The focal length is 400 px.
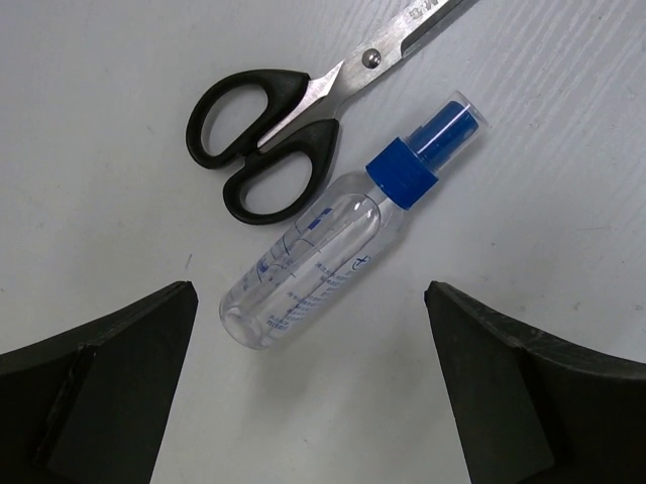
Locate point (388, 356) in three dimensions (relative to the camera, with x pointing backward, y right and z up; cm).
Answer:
(-18.4, 2.9, -5.1)

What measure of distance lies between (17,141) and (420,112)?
0.713ft

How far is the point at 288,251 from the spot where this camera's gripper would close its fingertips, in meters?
0.02

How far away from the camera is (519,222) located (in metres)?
0.15

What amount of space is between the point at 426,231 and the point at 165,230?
0.427 feet

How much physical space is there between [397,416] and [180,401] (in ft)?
0.42

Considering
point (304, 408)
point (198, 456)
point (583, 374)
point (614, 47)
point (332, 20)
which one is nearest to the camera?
point (583, 374)

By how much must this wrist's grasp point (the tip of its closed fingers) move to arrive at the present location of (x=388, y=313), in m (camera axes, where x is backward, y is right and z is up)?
(-0.029, 0.034, -0.013)

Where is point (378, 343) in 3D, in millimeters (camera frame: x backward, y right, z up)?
(-184, 24, -45)

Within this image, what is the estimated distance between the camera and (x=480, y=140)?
5.86 inches

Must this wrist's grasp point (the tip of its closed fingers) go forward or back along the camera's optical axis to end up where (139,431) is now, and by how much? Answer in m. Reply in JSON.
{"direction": "back", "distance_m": 0.042}

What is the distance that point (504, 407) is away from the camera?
3.50 inches

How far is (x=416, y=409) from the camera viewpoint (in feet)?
0.62

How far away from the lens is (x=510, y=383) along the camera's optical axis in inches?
3.35

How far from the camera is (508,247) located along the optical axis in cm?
15.6

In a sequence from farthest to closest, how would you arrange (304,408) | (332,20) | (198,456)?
(198,456) → (304,408) → (332,20)

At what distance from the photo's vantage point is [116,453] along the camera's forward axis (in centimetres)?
9.6

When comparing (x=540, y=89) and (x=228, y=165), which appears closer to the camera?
(x=540, y=89)

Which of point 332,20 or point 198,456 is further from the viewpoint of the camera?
point 198,456

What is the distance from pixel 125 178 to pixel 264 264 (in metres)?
0.10

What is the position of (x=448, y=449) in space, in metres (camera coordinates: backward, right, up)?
(-0.188, 0.059, -0.097)

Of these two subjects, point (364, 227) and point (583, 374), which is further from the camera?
point (364, 227)

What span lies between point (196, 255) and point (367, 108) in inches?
4.36

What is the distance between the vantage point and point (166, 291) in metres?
0.13

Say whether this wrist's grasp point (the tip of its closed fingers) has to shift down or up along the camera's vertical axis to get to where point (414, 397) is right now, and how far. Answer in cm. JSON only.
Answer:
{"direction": "down", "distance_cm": 5.5}

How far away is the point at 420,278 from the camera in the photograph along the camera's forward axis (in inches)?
6.69

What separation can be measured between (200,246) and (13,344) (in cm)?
17.6
